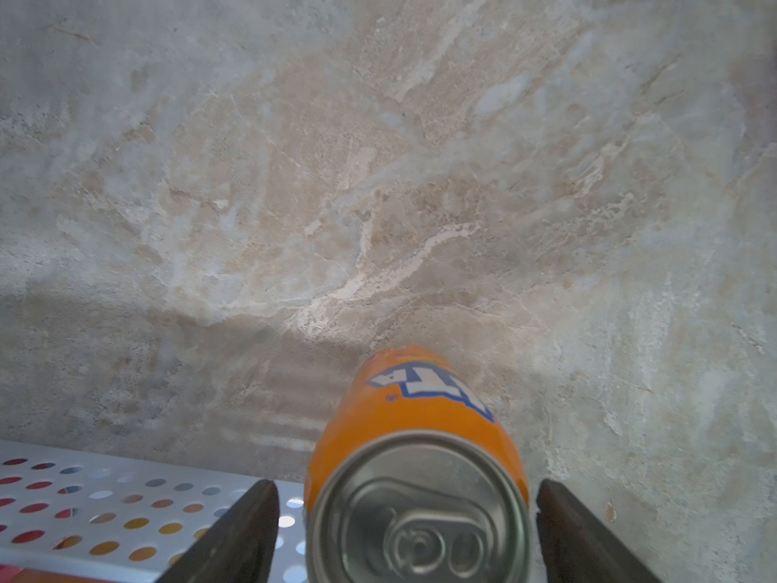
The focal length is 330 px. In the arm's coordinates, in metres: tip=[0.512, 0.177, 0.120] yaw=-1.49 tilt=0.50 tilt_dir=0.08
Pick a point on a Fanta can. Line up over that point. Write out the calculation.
Fanta can: pixel (416, 487)
Where the gripper would land: (408, 496)
Gap right in the image ≈ 0.002 m
Gap up in the image ≈ 0.010 m
Image right, in the arm's axes = (cos(yaw), sin(yaw)) = (cos(-1.49), sin(-1.49)) = (0.081, -0.997)
Image up, in the arm's axes = (-sin(yaw), cos(yaw)) = (0.997, 0.081)
Move = gap right × image right + gap up × image up = 0.002 × (0.081, -0.997) + 0.010 × (0.997, 0.081) = (0.010, -0.001) m
New position = tip + move = (0.512, 0.177) + (0.010, -0.001) = (0.522, 0.176) m
Distance to move = √(0.010² + (-0.001)²) = 0.010 m
Lined up before moving (within 0.02 m)? 0.010 < 0.02, so yes
